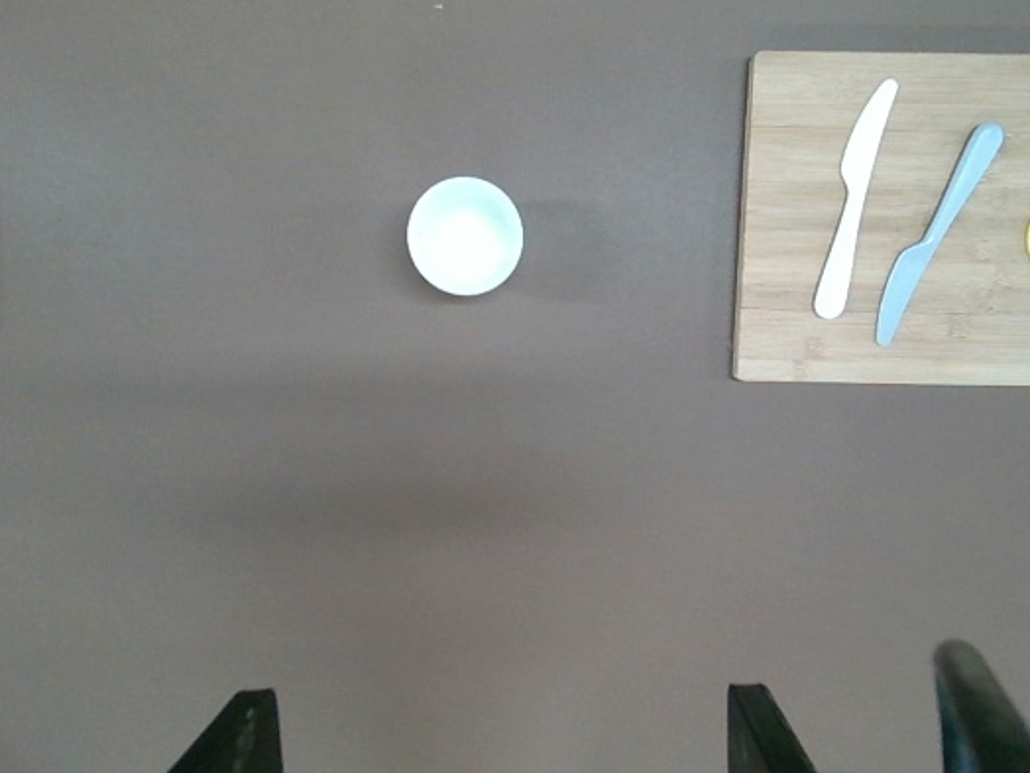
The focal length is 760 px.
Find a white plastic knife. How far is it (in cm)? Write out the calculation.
Location: (859, 152)
Edges: (822, 318), (879, 85)
Size in the image = sqrt((879 - 822)^2 + (318 - 85)^2) = 240 px
Real size: about 16.9 cm
Depth = focal length * real size / size in the image = 760 * 16.9 / 240 = 53.5 cm
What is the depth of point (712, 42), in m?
0.551
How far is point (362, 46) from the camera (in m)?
0.554
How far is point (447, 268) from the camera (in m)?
0.510
